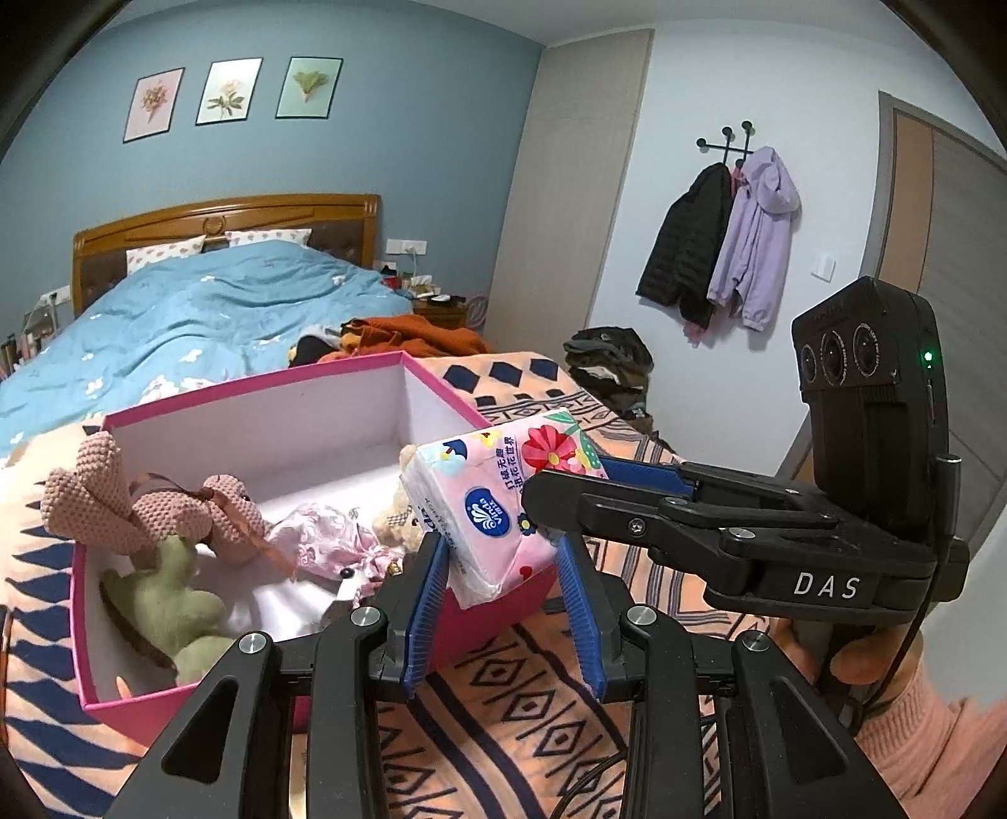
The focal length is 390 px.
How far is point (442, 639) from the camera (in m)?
0.193
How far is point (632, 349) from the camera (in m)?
1.541
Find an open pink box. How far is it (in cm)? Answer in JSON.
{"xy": [264, 391], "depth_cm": 27.7}
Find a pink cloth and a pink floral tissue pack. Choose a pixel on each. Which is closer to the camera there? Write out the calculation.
Pink cloth: pixel (326, 542), depth ≈ 23.8 cm
Pink floral tissue pack: pixel (484, 498), depth ≈ 12.1 cm
Compare the depths: 12.1 < 23.8
Answer: pink floral tissue pack
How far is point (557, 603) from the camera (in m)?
0.287
